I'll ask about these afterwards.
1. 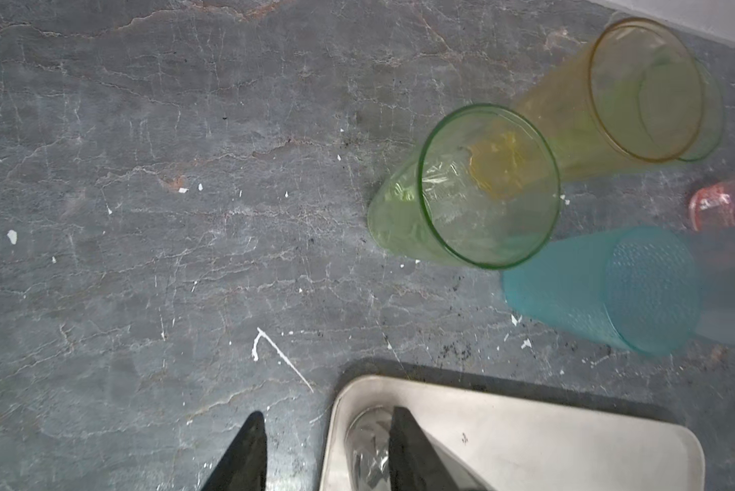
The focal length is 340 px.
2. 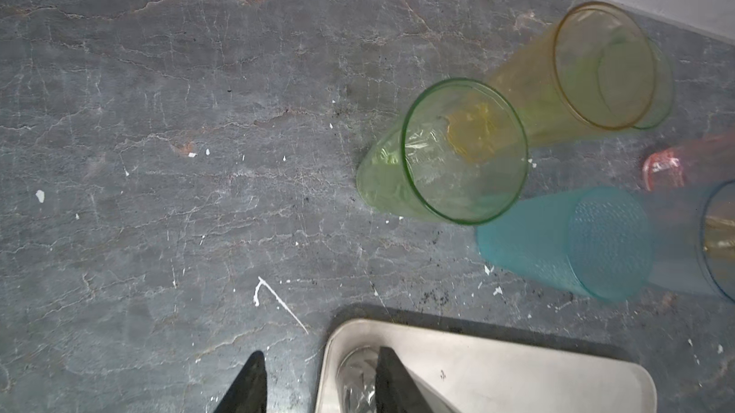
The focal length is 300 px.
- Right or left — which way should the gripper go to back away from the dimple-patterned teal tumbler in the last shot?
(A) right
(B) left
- B
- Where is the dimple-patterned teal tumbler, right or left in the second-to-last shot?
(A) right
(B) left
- A
